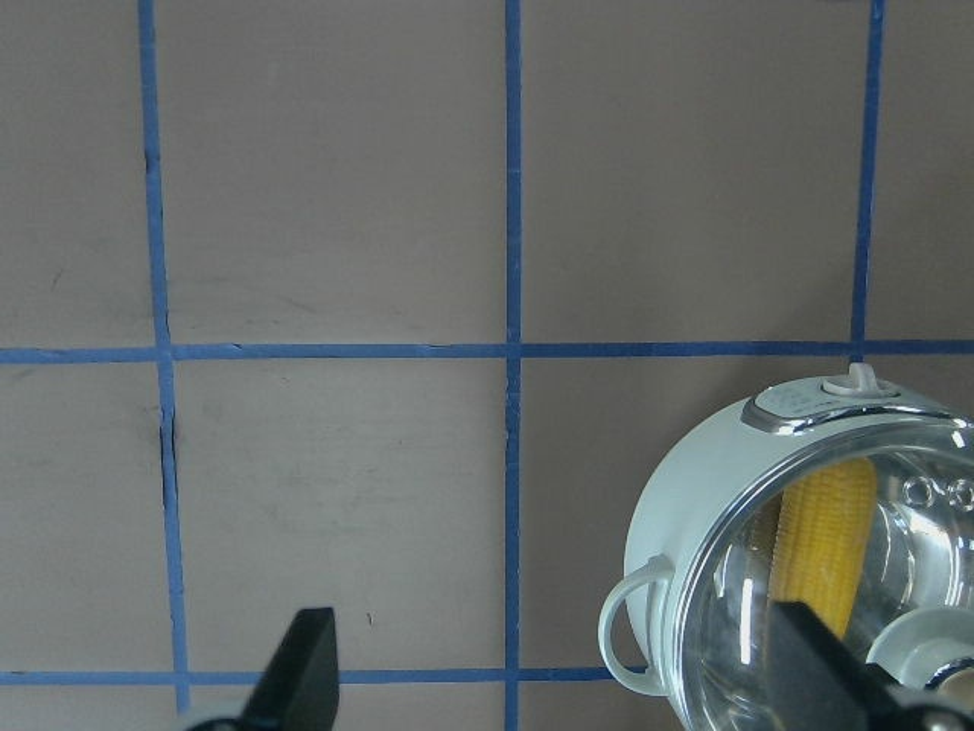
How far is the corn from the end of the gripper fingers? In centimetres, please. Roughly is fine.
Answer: 31 cm
